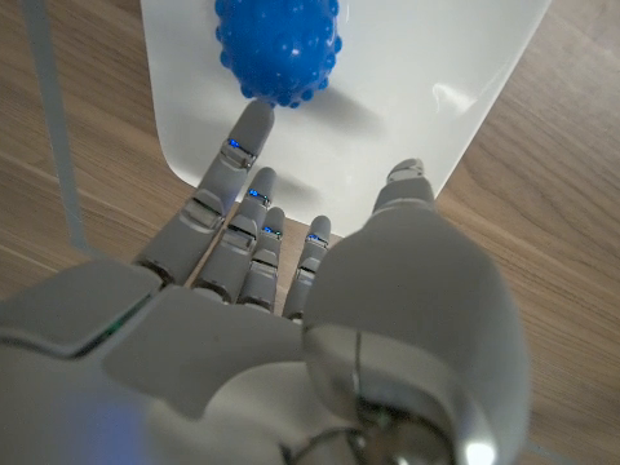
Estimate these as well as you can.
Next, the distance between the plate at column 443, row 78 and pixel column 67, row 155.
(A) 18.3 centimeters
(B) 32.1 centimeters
B

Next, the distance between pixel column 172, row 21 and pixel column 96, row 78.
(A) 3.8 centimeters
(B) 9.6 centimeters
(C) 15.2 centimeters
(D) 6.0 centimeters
B

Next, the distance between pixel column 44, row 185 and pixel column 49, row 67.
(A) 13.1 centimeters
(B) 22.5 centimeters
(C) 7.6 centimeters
A

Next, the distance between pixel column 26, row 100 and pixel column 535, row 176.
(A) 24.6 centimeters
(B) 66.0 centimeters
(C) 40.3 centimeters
C

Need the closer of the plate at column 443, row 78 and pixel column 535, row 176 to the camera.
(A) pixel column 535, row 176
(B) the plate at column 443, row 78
B

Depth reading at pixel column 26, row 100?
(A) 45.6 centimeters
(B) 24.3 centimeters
B

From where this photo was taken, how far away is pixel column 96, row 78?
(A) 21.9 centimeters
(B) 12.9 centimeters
A

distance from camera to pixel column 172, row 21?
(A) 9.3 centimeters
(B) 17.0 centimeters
B

